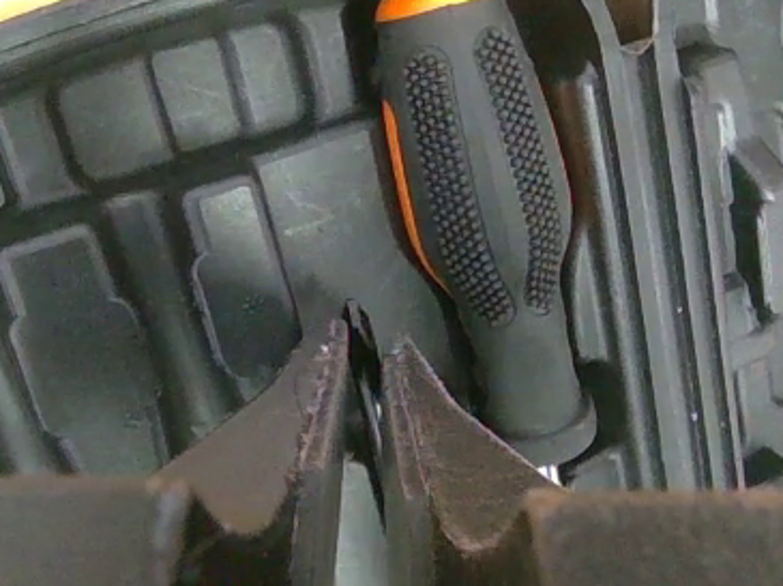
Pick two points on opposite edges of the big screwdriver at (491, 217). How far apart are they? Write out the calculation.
Physical size ≈ 3.0 cm
Endpoints: (407, 236), (568, 200)
Size in pixels = √((568 − 407)² + (236 − 200)²) = 165 px
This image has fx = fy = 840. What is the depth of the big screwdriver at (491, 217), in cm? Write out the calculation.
Depth = focal length × physical size / size in pixels = 840 × 3.0 / 165 = 15.3 cm
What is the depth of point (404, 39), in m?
0.138
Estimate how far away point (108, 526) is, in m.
0.033
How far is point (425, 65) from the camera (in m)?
0.138
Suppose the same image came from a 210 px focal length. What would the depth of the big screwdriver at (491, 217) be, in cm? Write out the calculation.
Depth = focal length × physical size / size in pixels = 210 × 3.0 / 165 = 3.8 cm
